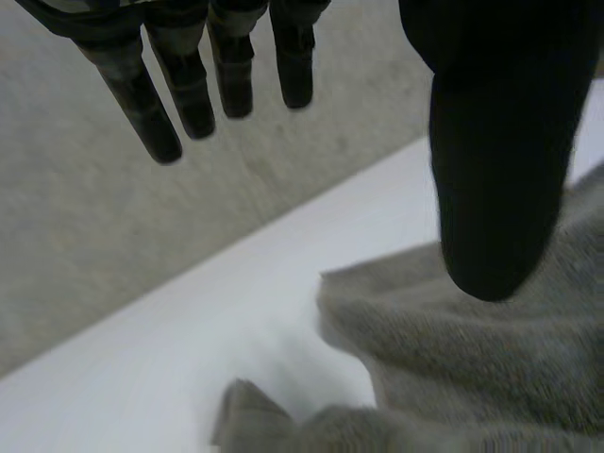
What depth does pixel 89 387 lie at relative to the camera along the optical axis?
443 millimetres

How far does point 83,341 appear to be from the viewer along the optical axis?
0.561 m

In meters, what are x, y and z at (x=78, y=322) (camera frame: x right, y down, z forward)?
(-0.361, 0.149, 0.591)

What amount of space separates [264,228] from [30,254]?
368 millimetres

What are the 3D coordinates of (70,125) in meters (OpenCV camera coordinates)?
(-0.345, -0.154, 0.545)

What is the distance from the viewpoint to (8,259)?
538mm

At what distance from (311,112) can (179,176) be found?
277 millimetres

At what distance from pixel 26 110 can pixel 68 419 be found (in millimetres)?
417

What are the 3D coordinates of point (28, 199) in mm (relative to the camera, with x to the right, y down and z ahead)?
(-402, -44, 538)

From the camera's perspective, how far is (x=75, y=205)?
565 mm

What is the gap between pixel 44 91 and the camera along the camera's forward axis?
0.525 metres

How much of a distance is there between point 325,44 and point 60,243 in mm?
576

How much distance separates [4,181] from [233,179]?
334 mm

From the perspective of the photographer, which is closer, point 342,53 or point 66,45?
point 66,45

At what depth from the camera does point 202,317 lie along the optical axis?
49.7 centimetres

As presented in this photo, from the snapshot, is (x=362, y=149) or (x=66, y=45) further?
(x=362, y=149)

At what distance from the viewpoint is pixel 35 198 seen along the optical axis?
1.776ft

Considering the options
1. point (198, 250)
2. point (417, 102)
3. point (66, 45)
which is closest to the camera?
point (66, 45)

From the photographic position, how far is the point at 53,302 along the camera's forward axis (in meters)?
0.572

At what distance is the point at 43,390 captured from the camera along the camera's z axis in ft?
1.568

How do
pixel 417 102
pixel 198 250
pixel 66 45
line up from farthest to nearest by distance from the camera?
pixel 417 102 > pixel 198 250 > pixel 66 45

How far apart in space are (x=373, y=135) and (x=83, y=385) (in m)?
0.663
